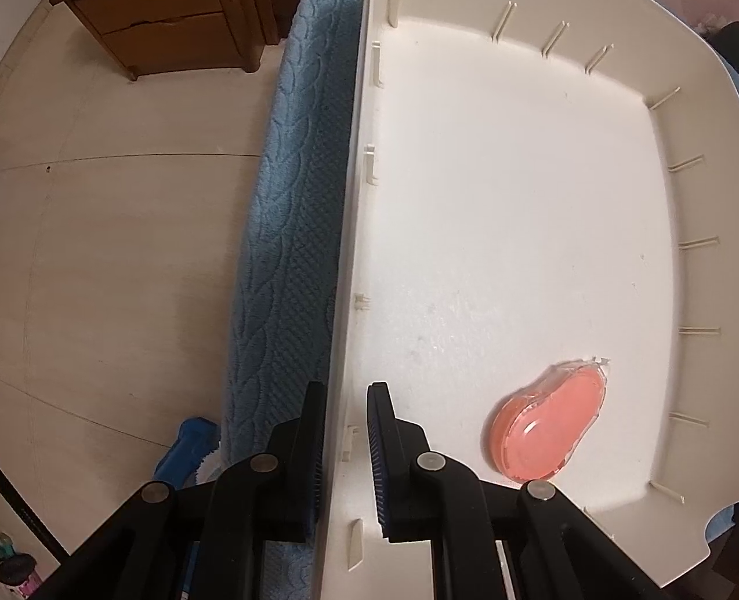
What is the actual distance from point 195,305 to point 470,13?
91.3 cm

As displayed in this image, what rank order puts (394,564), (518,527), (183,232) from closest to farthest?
(518,527)
(394,564)
(183,232)

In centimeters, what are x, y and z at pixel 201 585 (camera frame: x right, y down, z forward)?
(-2.7, 4.9, 4.1)

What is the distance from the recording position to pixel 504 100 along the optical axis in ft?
0.596

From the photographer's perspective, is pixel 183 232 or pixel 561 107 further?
pixel 183 232

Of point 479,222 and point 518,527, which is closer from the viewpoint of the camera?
point 518,527

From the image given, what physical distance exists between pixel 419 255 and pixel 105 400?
3.616 ft

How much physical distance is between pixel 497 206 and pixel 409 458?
14.2 centimetres

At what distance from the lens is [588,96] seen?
18.8 cm

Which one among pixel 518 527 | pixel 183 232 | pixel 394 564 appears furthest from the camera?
pixel 183 232

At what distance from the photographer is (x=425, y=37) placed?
0.180 meters

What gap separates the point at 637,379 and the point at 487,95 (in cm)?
20.0

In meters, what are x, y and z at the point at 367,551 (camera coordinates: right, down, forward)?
(0.001, 0.134, 0.155)

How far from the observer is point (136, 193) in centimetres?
88.7

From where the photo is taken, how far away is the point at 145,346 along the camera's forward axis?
85.7cm

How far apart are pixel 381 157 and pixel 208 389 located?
876mm

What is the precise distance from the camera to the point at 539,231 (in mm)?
178

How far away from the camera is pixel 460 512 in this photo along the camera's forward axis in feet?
0.203

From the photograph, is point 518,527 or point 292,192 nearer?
point 518,527

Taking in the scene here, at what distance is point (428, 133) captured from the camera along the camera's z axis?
6.94 inches

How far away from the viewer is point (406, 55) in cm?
17.8

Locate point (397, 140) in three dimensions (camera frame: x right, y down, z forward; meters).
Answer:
(0.016, -0.084, 0.175)

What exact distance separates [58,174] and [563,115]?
1428 millimetres
